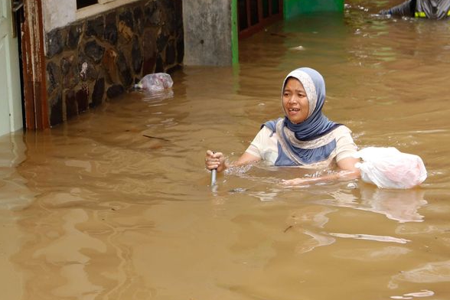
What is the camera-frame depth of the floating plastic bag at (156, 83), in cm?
1006.2
